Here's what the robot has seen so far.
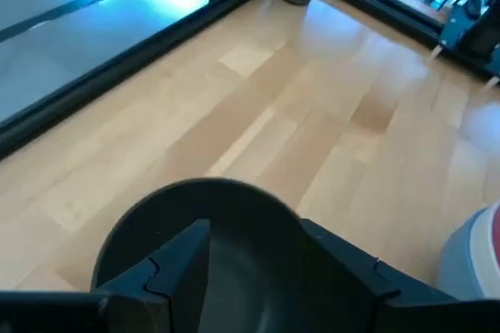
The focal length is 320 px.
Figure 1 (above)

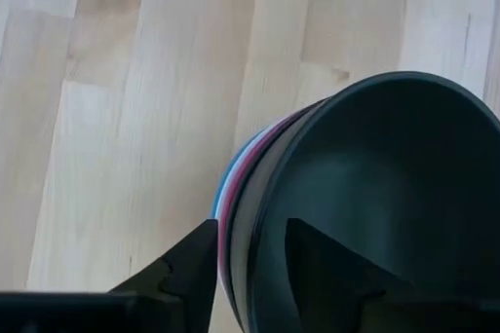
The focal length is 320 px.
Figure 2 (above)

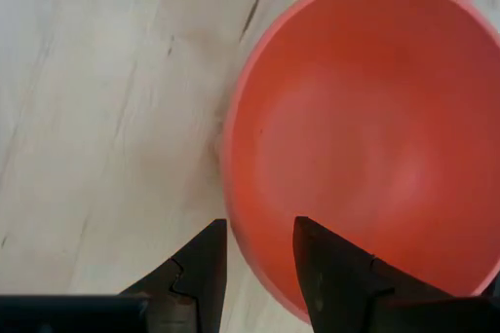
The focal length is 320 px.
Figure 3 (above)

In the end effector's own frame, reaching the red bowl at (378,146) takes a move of 8.4 centimeters to the right, 0.8 centimeters up and 9.2 centimeters forward.
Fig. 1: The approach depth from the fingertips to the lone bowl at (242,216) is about 12.8 centimeters.
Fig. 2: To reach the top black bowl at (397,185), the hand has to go right.
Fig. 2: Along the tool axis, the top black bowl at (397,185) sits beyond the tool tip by 6.1 centimeters.
